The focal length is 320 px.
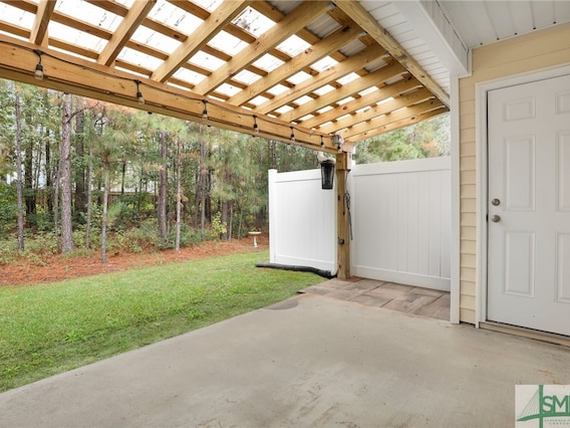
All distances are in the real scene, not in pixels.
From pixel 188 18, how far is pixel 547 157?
2.86 meters

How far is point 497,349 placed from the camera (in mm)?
2333

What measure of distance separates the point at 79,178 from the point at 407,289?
8.54m

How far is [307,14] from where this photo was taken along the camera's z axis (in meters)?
2.17

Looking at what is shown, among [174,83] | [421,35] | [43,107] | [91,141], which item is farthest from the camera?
[43,107]

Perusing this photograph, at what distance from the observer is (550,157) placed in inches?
94.6

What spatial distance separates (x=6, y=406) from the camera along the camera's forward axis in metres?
1.78

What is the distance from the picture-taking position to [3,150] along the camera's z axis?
23.8 feet

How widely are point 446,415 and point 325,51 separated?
260 centimetres

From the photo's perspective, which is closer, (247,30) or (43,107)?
(247,30)

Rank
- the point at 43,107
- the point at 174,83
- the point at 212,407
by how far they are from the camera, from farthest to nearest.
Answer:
the point at 43,107
the point at 174,83
the point at 212,407

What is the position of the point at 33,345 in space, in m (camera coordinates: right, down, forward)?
(-1.97, 1.03, 2.61)

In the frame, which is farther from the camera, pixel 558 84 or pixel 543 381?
pixel 558 84

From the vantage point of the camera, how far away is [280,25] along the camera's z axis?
92.4 inches

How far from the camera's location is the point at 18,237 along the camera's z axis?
689 cm

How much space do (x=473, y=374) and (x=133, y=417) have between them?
77.5 inches

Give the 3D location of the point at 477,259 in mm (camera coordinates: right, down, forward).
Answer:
(1683, 400, 2755)

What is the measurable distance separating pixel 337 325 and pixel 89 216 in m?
6.65

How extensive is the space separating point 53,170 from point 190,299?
712 centimetres

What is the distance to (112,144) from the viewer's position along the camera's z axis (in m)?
6.50

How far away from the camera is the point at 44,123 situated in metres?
7.63

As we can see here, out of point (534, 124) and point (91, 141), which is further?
point (91, 141)

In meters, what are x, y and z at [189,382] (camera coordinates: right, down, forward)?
(-0.58, 1.02, 1.99)
